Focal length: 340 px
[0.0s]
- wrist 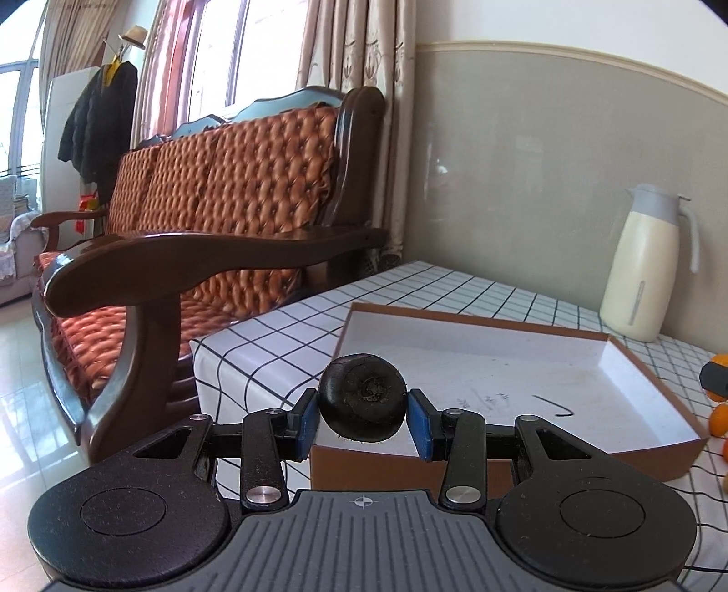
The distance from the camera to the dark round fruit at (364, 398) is 14.0 cm.
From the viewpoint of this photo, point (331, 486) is 18.0 cm away.
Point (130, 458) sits 6.2 cm from the camera.
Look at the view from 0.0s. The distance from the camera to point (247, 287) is 77.6 cm.
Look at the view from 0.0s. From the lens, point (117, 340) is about 50.4 cm away.
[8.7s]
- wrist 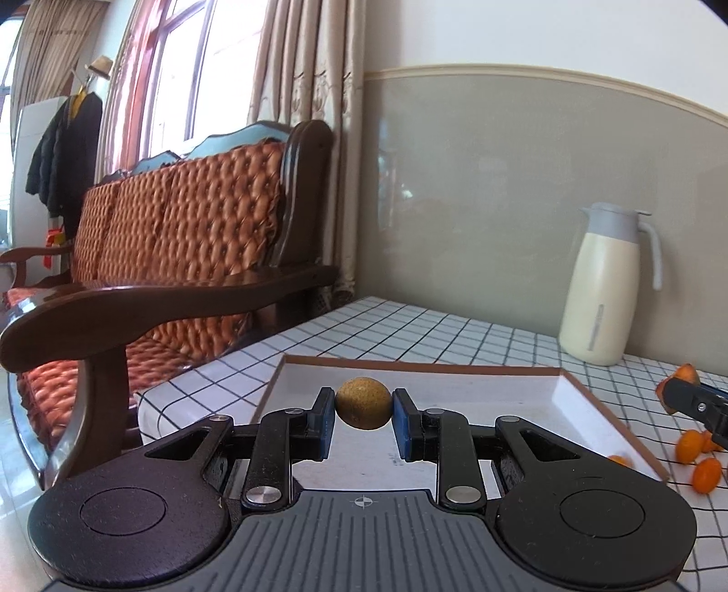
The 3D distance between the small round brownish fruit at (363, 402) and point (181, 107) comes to 179.0 cm.
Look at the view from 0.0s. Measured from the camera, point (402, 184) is 76.1 cm away.
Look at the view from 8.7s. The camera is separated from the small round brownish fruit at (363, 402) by 13.1 cm.
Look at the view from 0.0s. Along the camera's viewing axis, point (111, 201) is 141.1 cm out.
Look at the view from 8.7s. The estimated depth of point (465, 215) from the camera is 68.7 cm.
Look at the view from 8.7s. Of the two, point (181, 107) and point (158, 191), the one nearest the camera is point (158, 191).
